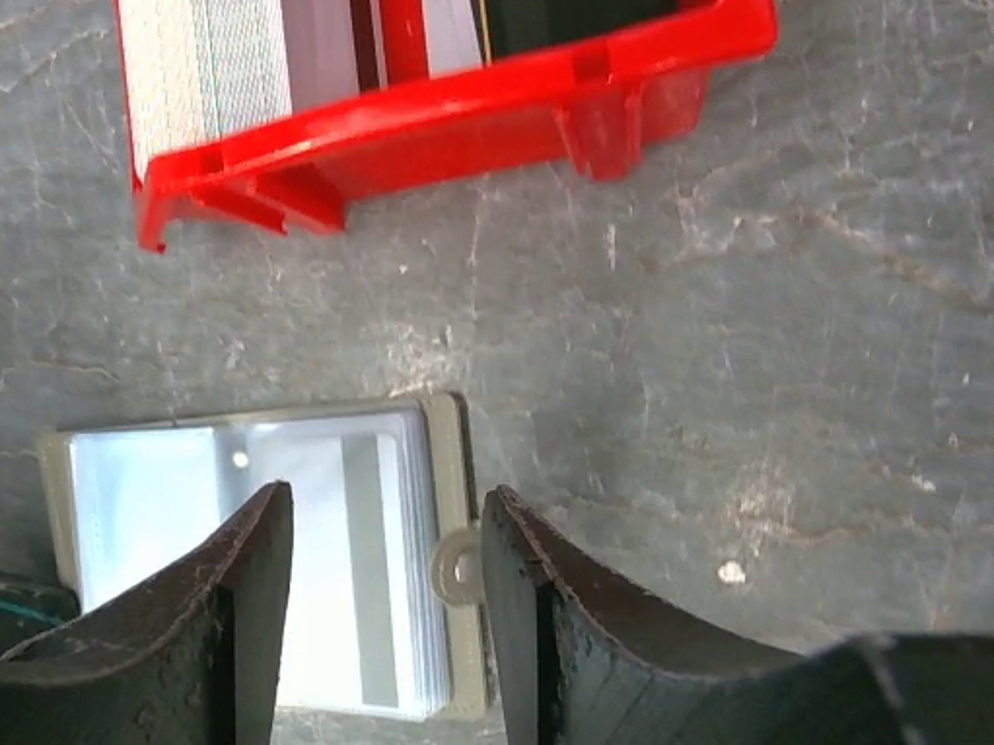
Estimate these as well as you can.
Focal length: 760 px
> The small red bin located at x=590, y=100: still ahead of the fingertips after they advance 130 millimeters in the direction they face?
no
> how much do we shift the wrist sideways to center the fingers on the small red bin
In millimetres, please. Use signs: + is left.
-43
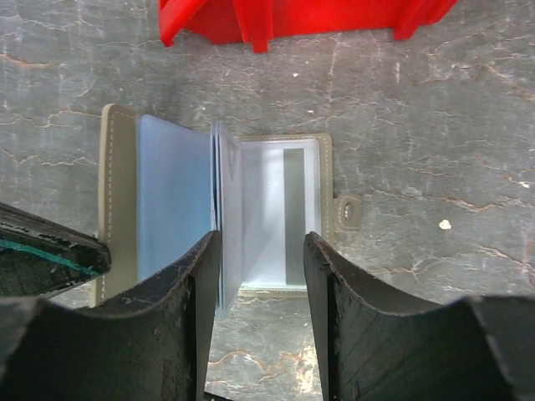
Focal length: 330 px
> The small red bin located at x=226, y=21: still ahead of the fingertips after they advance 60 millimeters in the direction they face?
yes
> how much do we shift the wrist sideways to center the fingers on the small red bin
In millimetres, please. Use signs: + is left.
19
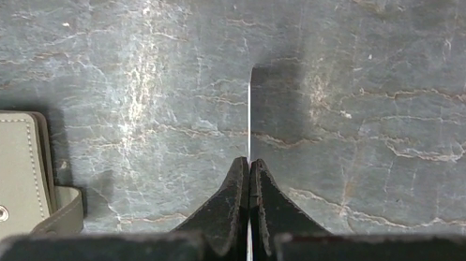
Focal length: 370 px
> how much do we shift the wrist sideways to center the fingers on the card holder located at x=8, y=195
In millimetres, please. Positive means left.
121
